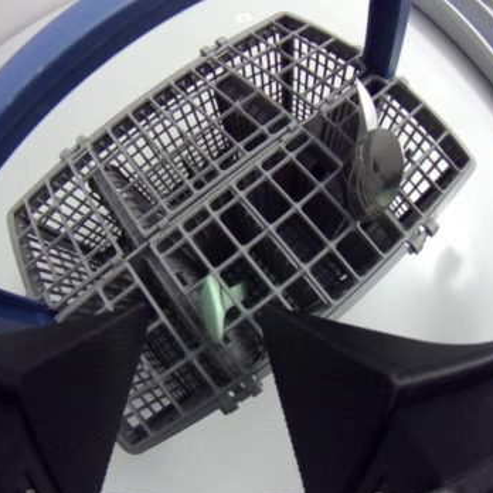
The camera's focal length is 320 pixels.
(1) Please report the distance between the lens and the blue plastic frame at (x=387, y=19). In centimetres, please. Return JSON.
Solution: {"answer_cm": 10.3}
